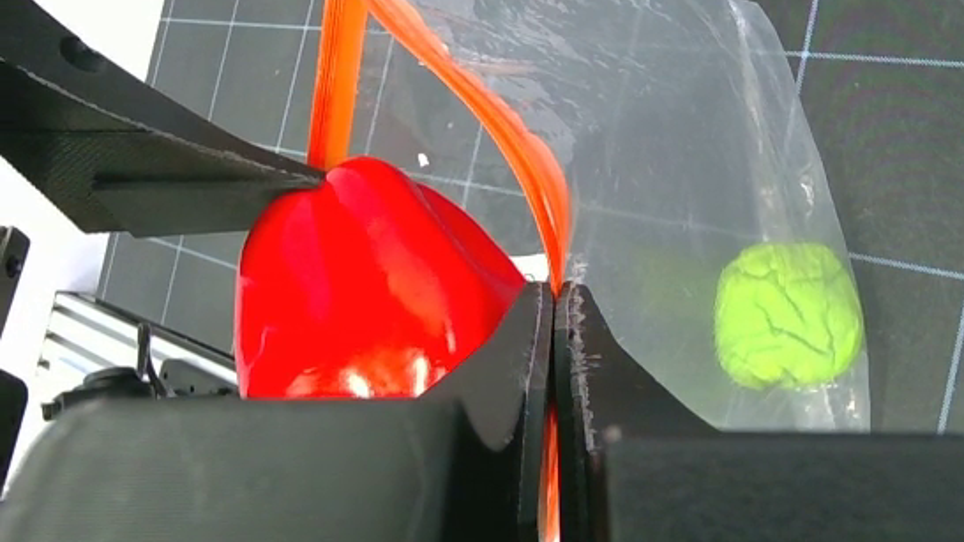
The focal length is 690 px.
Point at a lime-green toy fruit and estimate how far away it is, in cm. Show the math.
Pixel: (786, 306)
Endpoints: (789, 244), (789, 385)
Size in pixels = 385 - 244 = 141 px
Physical size ≈ 7.7 cm
Depth = focal length × physical size / size in pixels = 690 × 7.7 / 141 = 37.7 cm
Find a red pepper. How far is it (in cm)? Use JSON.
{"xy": [375, 286], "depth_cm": 15.4}
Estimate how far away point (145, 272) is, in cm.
66.3
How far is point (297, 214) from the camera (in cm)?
17.3
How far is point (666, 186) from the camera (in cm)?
41.2
